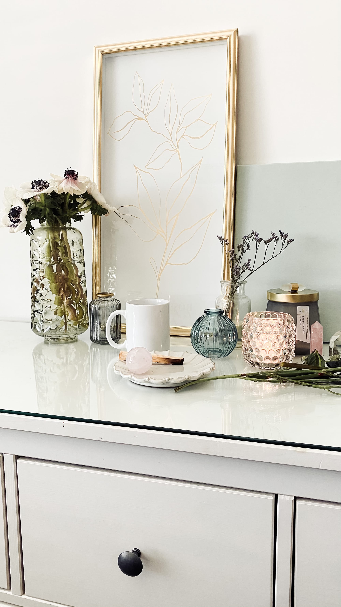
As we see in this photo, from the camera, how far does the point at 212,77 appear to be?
106 centimetres

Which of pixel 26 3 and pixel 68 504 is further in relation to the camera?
pixel 26 3

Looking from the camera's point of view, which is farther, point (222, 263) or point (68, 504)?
point (222, 263)

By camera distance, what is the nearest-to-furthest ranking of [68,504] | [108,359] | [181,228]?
[68,504] < [108,359] < [181,228]

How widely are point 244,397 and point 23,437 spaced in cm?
35

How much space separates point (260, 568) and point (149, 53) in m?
1.16

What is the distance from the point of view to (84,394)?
0.72 m

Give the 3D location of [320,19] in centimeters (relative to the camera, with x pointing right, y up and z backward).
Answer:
(35, 67, -100)

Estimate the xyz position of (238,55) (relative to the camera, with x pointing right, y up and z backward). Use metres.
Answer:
(0.17, 0.62, -1.06)

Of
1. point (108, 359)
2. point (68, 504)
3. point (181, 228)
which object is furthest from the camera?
point (181, 228)

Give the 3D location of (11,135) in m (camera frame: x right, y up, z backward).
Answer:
(-0.48, 0.50, -1.28)

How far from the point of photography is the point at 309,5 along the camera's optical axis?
1008 mm

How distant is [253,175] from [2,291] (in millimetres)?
845

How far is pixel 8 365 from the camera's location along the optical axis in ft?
2.94

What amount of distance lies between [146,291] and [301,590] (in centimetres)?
78

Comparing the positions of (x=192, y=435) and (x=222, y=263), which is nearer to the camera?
(x=192, y=435)

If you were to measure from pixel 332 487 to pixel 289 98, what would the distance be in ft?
2.94

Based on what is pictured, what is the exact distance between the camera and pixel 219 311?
35.6 inches

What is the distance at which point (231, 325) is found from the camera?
0.92 m

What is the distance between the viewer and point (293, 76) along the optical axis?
1.03 meters

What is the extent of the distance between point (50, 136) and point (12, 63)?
0.25 m

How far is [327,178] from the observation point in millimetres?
1022

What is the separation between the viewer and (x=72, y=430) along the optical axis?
0.61 m
